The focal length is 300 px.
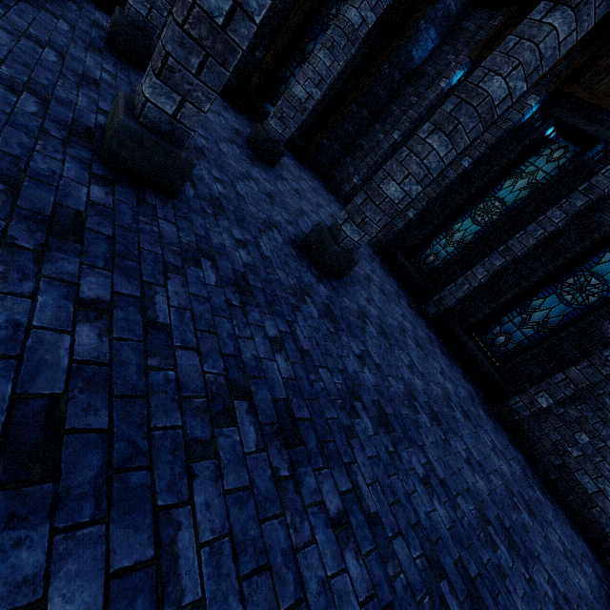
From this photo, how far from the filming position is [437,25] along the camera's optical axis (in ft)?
32.8

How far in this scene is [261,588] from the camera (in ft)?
4.89

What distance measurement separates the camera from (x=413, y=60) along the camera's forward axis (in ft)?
34.6

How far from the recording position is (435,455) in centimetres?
364

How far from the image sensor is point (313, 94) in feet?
22.2

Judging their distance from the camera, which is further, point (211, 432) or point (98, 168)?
point (98, 168)

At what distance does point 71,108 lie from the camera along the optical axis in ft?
10.2

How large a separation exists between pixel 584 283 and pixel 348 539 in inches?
309

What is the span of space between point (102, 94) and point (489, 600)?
6666 millimetres

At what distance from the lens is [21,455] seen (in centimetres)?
122

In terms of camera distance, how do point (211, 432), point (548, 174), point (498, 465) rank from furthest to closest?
point (548, 174) > point (498, 465) > point (211, 432)

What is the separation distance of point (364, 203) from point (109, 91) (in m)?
3.74

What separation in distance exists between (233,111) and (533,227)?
28.4 feet

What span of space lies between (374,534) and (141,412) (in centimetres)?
184

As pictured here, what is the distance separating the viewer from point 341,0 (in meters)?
8.97

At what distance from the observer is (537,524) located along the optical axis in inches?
173

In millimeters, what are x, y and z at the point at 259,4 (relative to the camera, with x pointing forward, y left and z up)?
(2426, 360, 2392)

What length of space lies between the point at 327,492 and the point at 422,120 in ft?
38.8

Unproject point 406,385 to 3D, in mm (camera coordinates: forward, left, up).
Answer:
(4434, -1476, -1171)

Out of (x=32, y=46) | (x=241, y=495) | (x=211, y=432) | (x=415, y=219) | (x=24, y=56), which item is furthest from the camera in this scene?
(x=415, y=219)

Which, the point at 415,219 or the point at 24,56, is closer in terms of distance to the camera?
the point at 24,56

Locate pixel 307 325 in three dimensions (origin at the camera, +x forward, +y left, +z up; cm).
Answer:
(355, -3, -24)

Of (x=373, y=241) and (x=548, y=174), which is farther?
(x=373, y=241)
